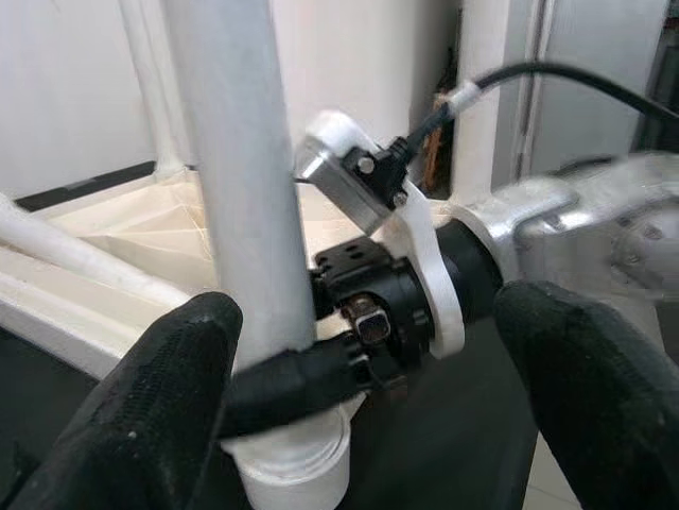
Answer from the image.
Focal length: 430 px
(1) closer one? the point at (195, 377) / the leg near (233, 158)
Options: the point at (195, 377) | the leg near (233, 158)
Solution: the point at (195, 377)
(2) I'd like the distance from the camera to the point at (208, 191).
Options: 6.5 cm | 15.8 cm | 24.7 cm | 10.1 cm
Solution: 15.8 cm
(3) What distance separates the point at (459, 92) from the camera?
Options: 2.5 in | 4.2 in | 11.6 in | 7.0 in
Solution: 7.0 in
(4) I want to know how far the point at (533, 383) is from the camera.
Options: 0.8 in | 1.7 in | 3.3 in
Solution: 3.3 in
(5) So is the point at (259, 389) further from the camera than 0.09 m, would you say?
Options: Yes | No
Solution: Yes
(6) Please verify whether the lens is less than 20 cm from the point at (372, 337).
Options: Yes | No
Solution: Yes
